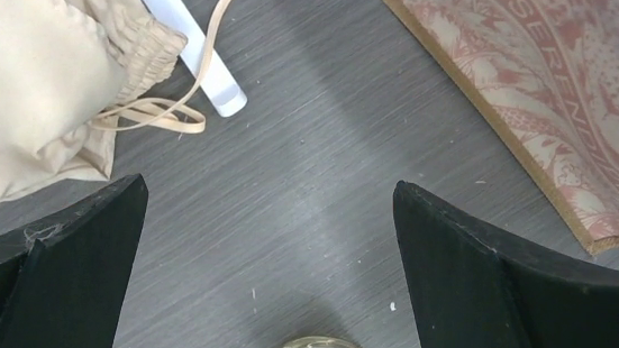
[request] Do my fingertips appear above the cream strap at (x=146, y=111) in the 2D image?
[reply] No.
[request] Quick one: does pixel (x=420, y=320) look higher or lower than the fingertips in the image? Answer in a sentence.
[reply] Pixel (x=420, y=320) is lower in the image.
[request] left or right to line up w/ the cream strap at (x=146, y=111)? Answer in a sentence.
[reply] The cream strap at (x=146, y=111) lies to the gripper's left.
